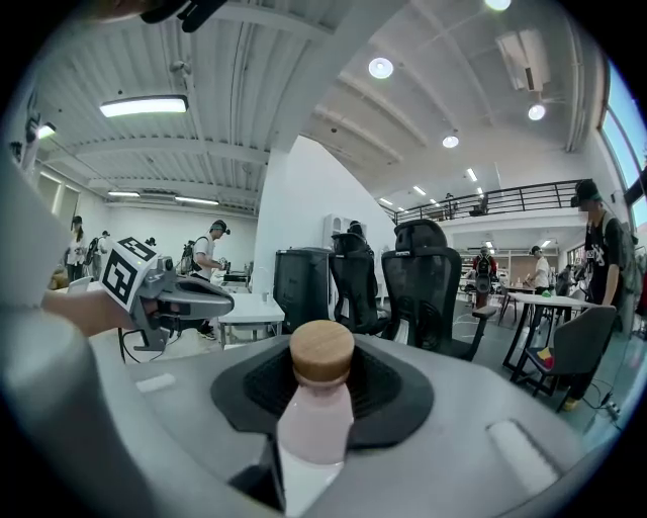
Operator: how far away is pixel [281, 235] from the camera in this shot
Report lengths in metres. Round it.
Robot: 1.89
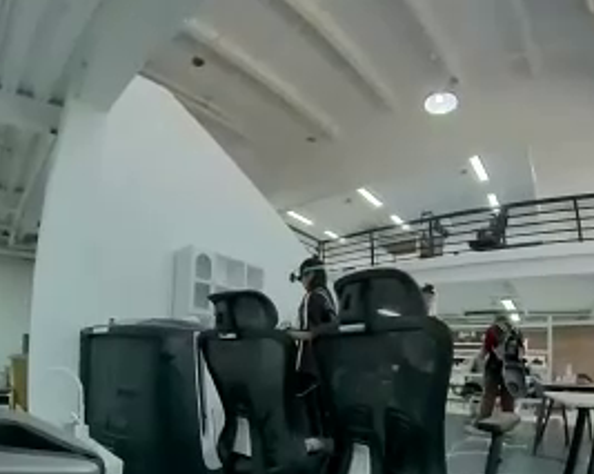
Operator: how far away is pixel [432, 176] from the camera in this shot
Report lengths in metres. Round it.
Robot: 6.17
